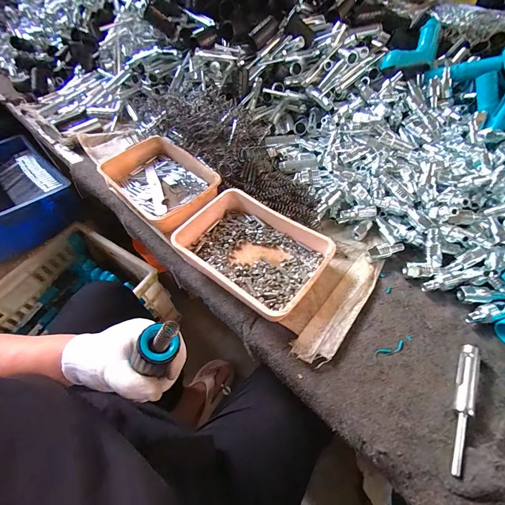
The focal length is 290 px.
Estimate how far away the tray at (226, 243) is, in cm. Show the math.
Opposite edges: (195, 213), (307, 293)
True size across the view ~ 19.6 cm
Size in the image = sqrt((307 - 195)**2 + (293 - 213)**2) = 138 px
Depth = focal length * true size / size in the image = 290 * 19.6 / 138 = 41.2 cm
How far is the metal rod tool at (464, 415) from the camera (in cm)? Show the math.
Opposite edges: (471, 345), (454, 477)
True size across the view ~ 13.9 cm
Size in the image = sqrt((471 - 454)**2 + (477 - 345)**2) = 133 px
Depth = focal length * true size / size in the image = 290 * 13.9 / 133 = 30.3 cm
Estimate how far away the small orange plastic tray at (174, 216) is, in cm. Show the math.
Opposite edges: (131, 145), (194, 214)
True size across the view ~ 16.4 cm
Size in the image = sqrt((194 - 131)**2 + (214 - 145)**2) = 93 px
Depth = focal length * true size / size in the image = 290 * 16.4 / 93 = 51.1 cm
